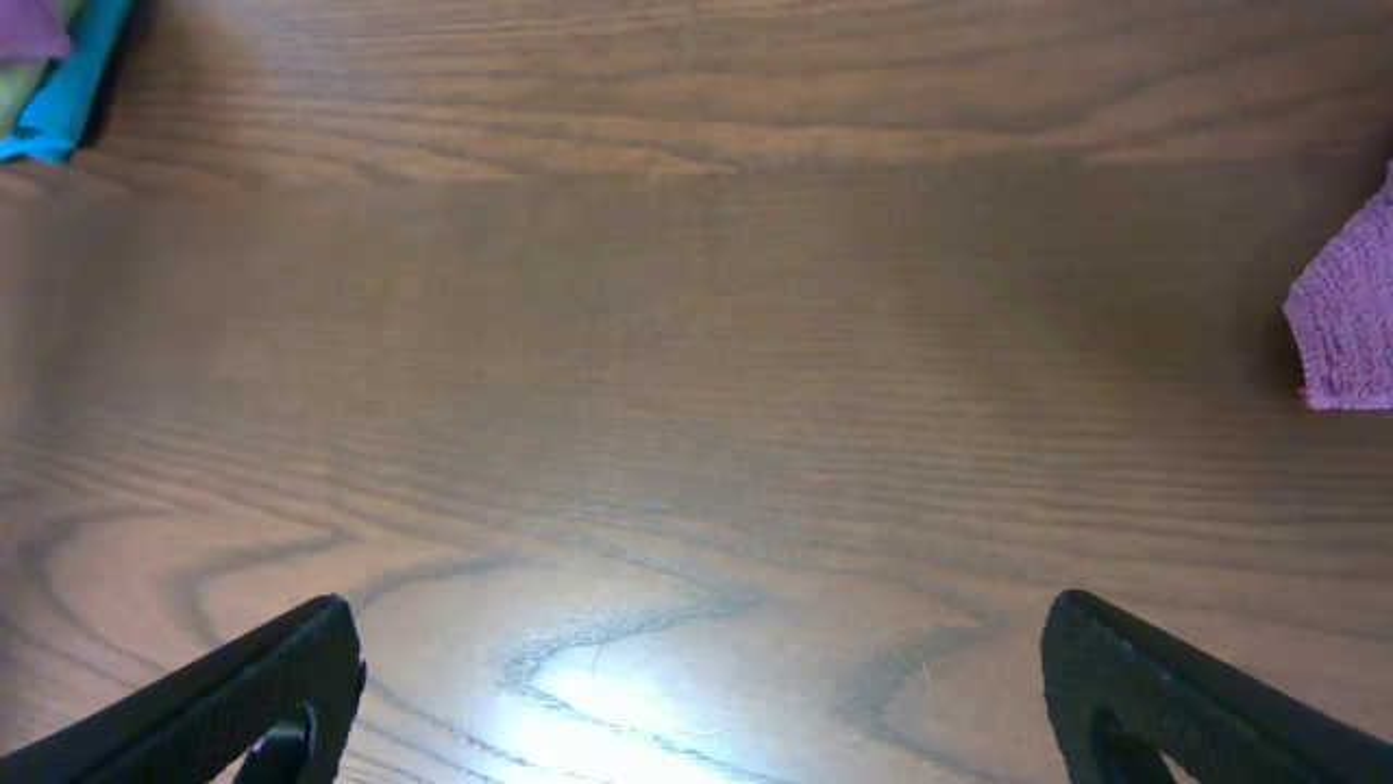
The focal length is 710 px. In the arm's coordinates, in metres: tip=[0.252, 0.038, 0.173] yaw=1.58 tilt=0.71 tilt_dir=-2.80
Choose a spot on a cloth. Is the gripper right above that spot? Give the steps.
Cloth: pixel (1337, 308)
Going straight down, the gripper lands at: (824, 590)
Error right in the image ~ 0.172 m
Error up in the image ~ 0.092 m
Image right, in the arm's axes = (cos(yaw), sin(yaw)) = (cos(1.58), sin(1.58)) = (-0.009, 1.000)
Image up, in the arm's axes = (-sin(yaw), cos(yaw)) = (-1.000, -0.009)
Move = error right * image right + error up * image up = 0.172 * (-0.009, 1.000) + 0.092 * (-1.000, -0.009) = (-0.094, 0.171) m
Goal = tip + move = (0.252, 0.038) + (-0.094, 0.171) = (0.158, 0.209) m
Distance to move = sqrt((-0.094)**2 + 0.171**2) = 0.195 m
Lined up (within 0.02 m)? 0.195 >= 0.02, so no
